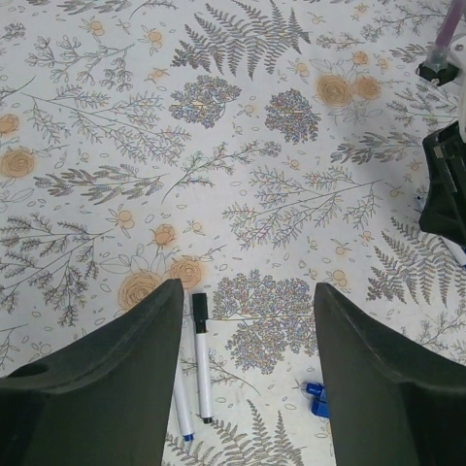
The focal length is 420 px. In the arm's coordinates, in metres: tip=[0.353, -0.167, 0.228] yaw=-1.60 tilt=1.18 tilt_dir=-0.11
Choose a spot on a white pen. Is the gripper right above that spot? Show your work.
White pen: at (199, 298)
Where the gripper would land: (203, 332)
Error right in the picture ≈ -0.005 m
Error up in the picture ≈ 0.028 m
Picture right, in the arm's axes = (cos(yaw), sin(yaw)) = (cos(-1.60), sin(-1.60)) = (-0.029, -1.000)
Picture up, in the arm's axes = (-sin(yaw), cos(yaw)) = (1.000, -0.029)
Move = error right · picture right + error up · picture up = -0.005 · (-0.029, -1.000) + 0.028 · (1.000, -0.029) = (0.028, 0.004) m
Target = tip + move = (0.353, -0.167) + (0.028, 0.004) = (0.381, -0.163) m
Distance to move = √(0.028² + 0.004²) = 0.028 m
Lined up (within 0.02 m)? 0.028 ≥ 0.02, so no
